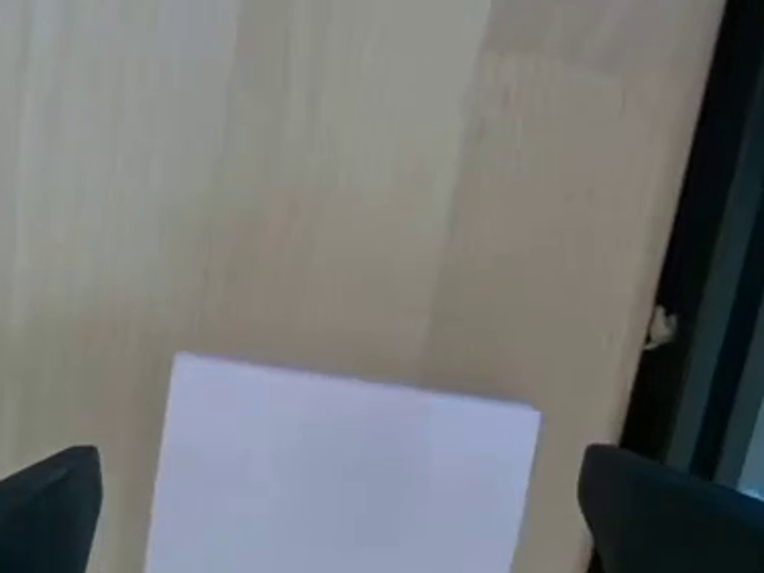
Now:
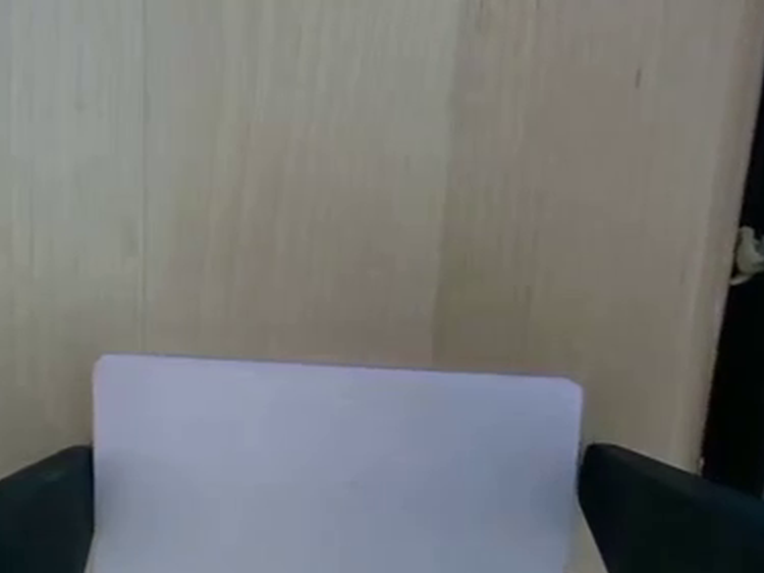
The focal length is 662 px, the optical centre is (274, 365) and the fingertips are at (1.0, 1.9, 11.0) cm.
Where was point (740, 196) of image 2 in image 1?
[656, 282]
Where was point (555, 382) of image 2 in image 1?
[521, 410]
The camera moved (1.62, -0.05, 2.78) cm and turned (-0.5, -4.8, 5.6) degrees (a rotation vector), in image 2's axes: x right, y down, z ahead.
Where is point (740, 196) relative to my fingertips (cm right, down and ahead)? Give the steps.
Same point in image 1: (656, 282)
Lens distortion: small
Without the rotation = (656, 282) rotated by (0.5, 4.8, -5.6) degrees = (723, 230)
Shift in y = 230 - 196 = 34 px
Pixels from centre = 230 - 365 = -135 px
Depth = (focal length * move down - pixels from centre * move ahead) / shift = (662 * (-0.05) - (-135) * 2.78) / 34 = (-33.1 - (-375.3)) / 34 = 342.2 / 34 = 10.1 cm
Right of the camera = (x - centre x) * depth / focal length = (740 - 274) * 10.1 / 662 = 7.1 cm
Down from the camera = (y - centre y) * depth / focal length = (196 - 365) * 10.1 / 662 = -2.6 cm
From the fingertips = (right, down, depth) - fingertips = (7.1, -2.6, 10.1) - (1.0, 1.9, 11.0) = (6.1, -4.5, -0.9) cm
Would the fingertips close on that exact spot? no
